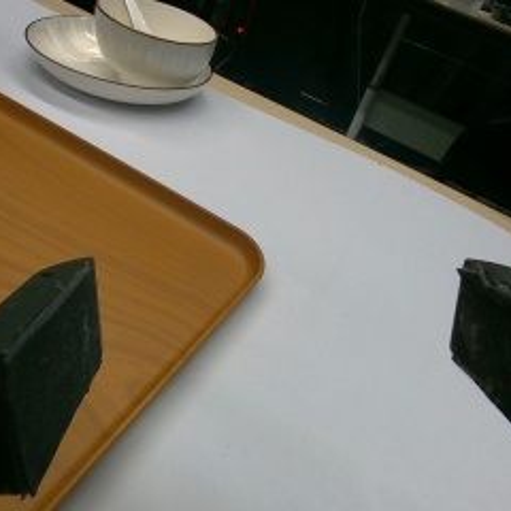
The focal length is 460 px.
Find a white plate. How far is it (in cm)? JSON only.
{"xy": [60, 37], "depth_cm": 48.5}
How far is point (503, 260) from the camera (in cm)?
40.9
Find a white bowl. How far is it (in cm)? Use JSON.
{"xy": [165, 56], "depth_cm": 40.3}
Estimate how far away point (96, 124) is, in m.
0.394
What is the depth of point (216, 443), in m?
0.203
